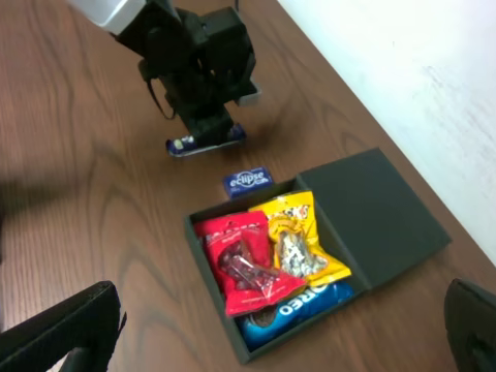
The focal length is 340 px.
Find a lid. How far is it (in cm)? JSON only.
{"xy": [391, 234], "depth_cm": 50.5}
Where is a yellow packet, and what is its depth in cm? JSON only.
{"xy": [302, 258], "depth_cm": 47.2}
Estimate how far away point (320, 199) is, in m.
0.511
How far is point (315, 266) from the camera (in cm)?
47.1
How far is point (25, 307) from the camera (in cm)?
42.4
